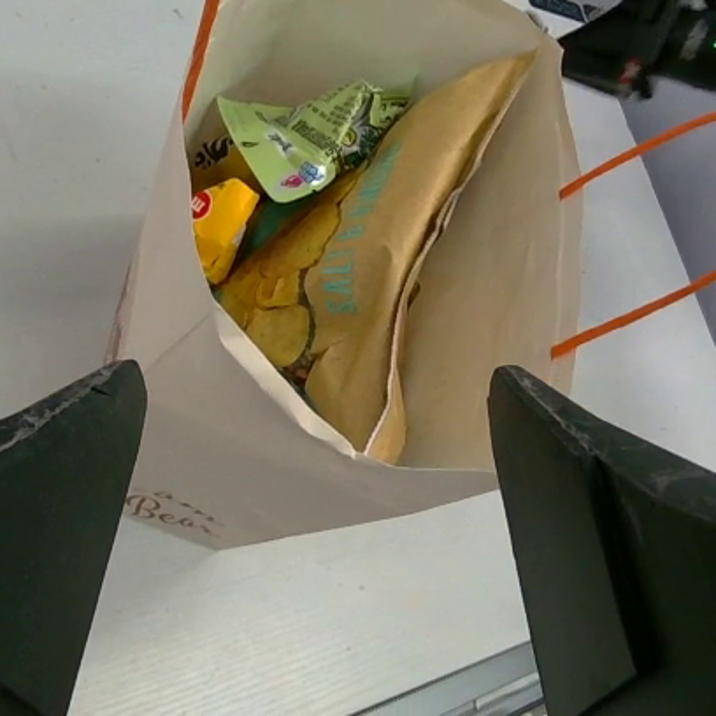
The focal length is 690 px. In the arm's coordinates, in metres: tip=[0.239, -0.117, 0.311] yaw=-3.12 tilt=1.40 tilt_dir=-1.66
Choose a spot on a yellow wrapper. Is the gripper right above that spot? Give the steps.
Yellow wrapper: at (223, 206)
Where the gripper would land: (47, 546)
Gap right in the image ~ 0.009 m
Gap up in the image ~ 0.108 m
Image right, in the arm's axes = (cos(yaw), sin(yaw)) = (cos(-3.12), sin(-3.12)) = (-1.000, -0.022)
Image up, in the arm's axes = (-sin(yaw), cos(yaw)) = (0.022, -1.000)
Move = gap right * image right + gap up * image up = 0.009 * (-1.000, -0.022) + 0.108 * (0.022, -1.000) = (-0.007, -0.108) m
Target = tip + move = (0.239, -0.117) + (-0.007, -0.108) = (0.232, -0.225) m
Distance to move = sqrt((-0.007)**2 + (-0.108)**2) = 0.108 m
Lined up (within 0.02 m)? 0.108 >= 0.02, so no
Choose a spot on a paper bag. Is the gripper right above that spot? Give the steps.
Paper bag: at (344, 4)
Where the gripper would land: (47, 546)
Gap right in the image ~ 0.042 m
Gap up in the image ~ 0.207 m
Image right, in the arm's axes = (cos(yaw), sin(yaw)) = (cos(-3.12), sin(-3.12)) = (-1.000, -0.022)
Image up, in the arm's axes = (-sin(yaw), cos(yaw)) = (0.022, -1.000)
Move = gap right * image right + gap up * image up = 0.042 * (-1.000, -0.022) + 0.207 * (0.022, -1.000) = (-0.037, -0.208) m
Target = tip + move = (0.239, -0.117) + (-0.037, -0.208) = (0.202, -0.325) m
Distance to move = sqrt((-0.037)**2 + (-0.208)**2) = 0.211 m
Lined up (within 0.02 m)? 0.211 >= 0.02, so no
